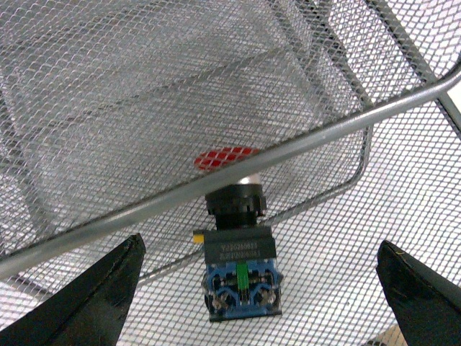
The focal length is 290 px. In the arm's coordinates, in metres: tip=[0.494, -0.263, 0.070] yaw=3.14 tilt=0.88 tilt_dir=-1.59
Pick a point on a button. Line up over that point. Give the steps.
Button: pixel (241, 270)
Where the gripper would land: (247, 248)
Error right in the image ≈ -0.003 m
Error up in the image ≈ -0.009 m
Image right, in the arm's axes = (cos(yaw), sin(yaw)) = (cos(3.14), sin(3.14)) = (-1.000, 0.002)
Image up, in the arm's axes = (-sin(yaw), cos(yaw)) = (-0.002, -1.000)
Move = error right × image right + error up × image up = -0.003 × (-1.000, 0.002) + (-0.009) × (-0.002, -1.000) = (0.003, 0.009) m
New position = tip + move = (0.494, -0.263) + (0.003, 0.009) = (0.497, -0.254) m
Length of the move = √(0.003² + 0.009²) = 0.009 m
Already lined up (within 0.02 m)? 0.009 < 0.02, so yes
